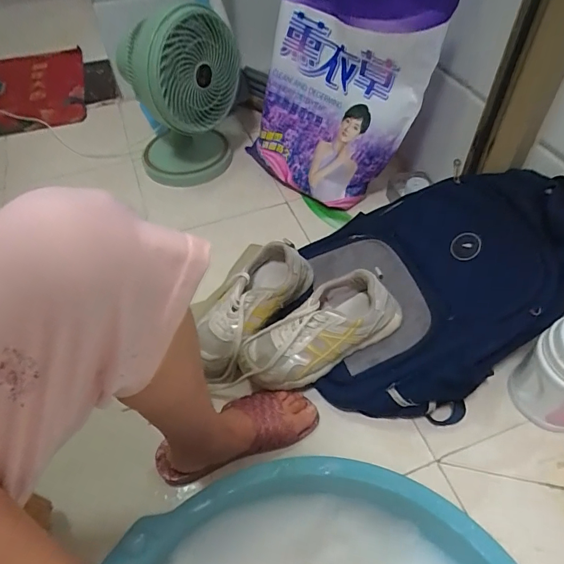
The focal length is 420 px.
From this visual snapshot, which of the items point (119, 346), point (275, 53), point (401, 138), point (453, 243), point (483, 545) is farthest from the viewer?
point (275, 53)

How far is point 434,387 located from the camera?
0.568m

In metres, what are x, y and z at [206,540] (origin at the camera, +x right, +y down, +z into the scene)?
(-0.069, 0.237, 0.381)

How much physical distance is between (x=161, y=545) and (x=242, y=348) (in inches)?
11.96

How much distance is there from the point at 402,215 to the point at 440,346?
263mm

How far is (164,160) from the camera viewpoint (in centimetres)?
106.6

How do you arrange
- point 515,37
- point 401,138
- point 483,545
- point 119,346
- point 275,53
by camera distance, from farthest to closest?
point 275,53 > point 401,138 > point 515,37 > point 483,545 > point 119,346

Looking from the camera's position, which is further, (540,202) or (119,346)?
(540,202)

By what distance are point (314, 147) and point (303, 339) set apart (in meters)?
0.464

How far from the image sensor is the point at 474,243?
2.169 ft

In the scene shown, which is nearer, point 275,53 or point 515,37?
point 515,37

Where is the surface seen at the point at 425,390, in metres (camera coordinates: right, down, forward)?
(0.197, 0.149, 0.571)

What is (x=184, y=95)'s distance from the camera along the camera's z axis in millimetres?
854

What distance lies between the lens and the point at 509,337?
22.98 inches

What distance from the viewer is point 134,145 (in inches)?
42.91

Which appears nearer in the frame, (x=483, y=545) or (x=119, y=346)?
(x=119, y=346)

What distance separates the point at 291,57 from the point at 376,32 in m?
0.181

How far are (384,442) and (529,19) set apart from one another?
1.977 ft

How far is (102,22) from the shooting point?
3.354ft

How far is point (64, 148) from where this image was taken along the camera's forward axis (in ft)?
3.634

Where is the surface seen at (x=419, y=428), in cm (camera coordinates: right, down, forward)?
(20.0, 21.4, 60.3)

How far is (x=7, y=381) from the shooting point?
10.37 inches

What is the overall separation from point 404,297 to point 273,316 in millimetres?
204
